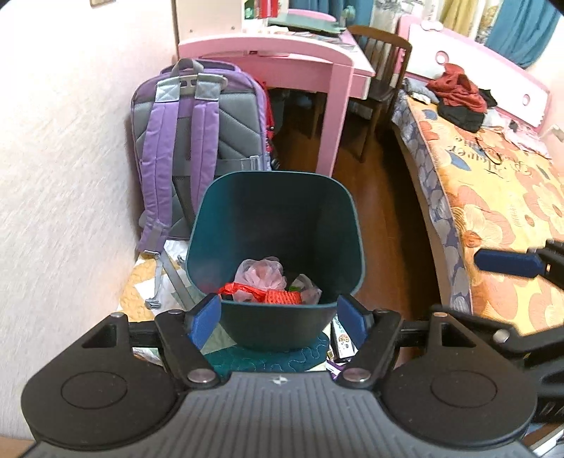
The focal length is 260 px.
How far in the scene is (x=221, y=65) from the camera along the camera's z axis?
0.442 m

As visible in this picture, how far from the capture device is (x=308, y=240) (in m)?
0.505

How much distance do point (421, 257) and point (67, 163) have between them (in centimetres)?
130.2

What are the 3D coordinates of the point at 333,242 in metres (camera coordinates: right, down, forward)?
(0.090, 0.013, 0.432)

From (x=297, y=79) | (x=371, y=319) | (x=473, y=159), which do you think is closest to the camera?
(x=371, y=319)

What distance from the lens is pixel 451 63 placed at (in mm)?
1137

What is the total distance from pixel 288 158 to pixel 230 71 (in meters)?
1.037

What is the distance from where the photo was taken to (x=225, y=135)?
1.593 ft

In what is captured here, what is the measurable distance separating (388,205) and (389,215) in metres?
0.071

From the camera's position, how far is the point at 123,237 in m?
0.561

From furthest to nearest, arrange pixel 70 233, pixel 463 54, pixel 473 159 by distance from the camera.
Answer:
pixel 463 54
pixel 473 159
pixel 70 233

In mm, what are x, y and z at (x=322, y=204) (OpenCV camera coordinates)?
(72, -50, 432)

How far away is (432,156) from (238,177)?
3.105 feet

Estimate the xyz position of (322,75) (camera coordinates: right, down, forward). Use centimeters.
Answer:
(11.9, -43.0, 61.4)

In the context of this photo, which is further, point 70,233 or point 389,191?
point 389,191

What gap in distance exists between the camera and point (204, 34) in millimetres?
552

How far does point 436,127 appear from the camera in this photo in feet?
3.537

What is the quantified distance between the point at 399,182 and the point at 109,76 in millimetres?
1442

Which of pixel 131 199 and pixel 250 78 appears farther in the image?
pixel 131 199

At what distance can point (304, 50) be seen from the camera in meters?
0.548

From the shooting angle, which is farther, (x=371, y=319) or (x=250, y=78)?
(x=250, y=78)

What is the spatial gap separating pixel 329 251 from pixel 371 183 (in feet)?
3.442

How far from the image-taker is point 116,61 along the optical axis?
1.252 ft
